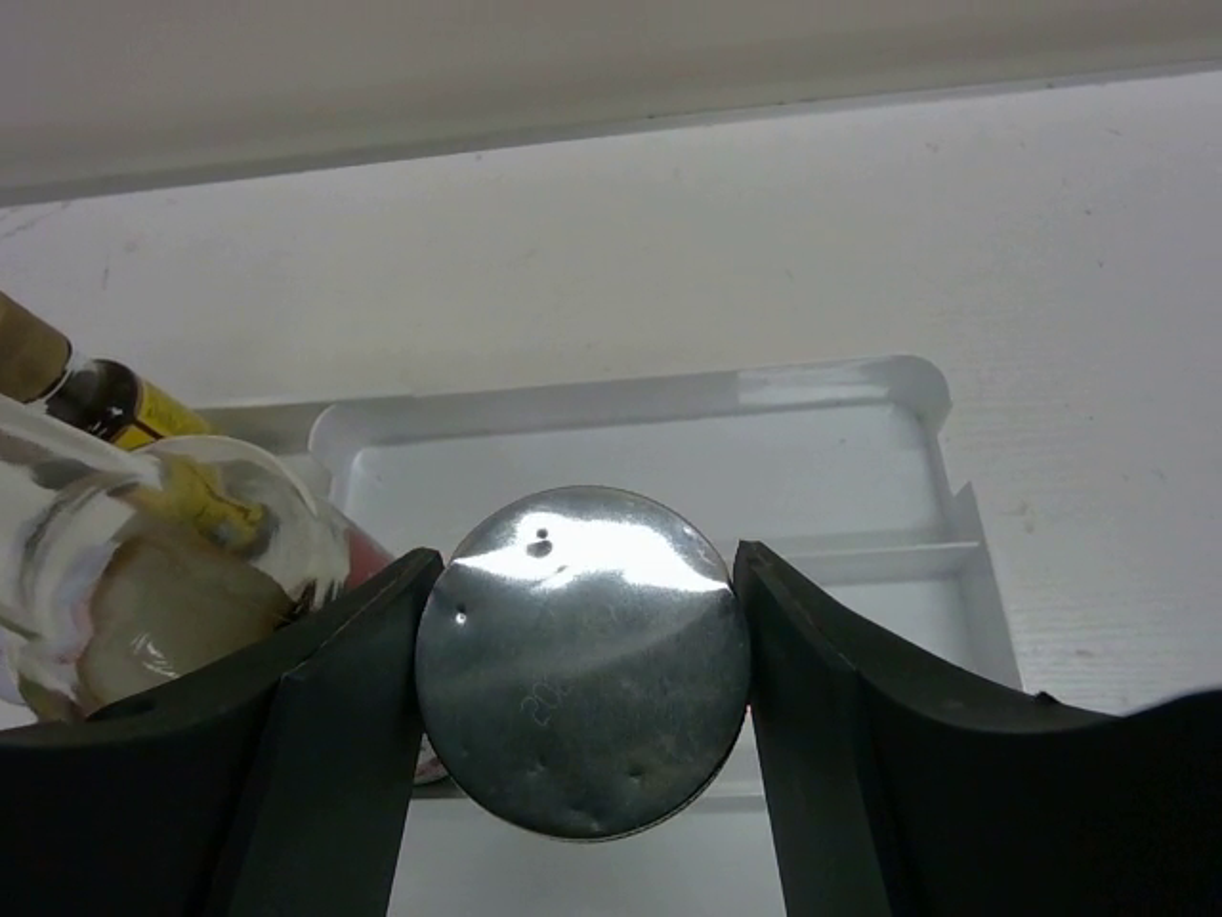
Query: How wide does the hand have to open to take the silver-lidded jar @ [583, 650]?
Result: 5.2 cm
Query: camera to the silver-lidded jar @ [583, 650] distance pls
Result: 11.6 cm
